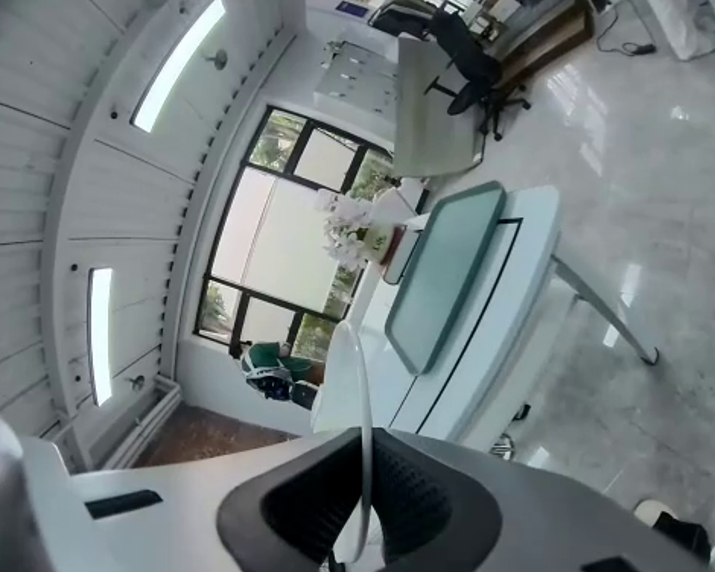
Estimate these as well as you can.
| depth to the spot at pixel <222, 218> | 3.14 m. |
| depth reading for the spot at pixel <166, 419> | 2.56 m. |
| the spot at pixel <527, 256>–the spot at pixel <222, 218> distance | 3.75 m. |
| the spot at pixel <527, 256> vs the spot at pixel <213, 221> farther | The spot at pixel <213, 221>. |
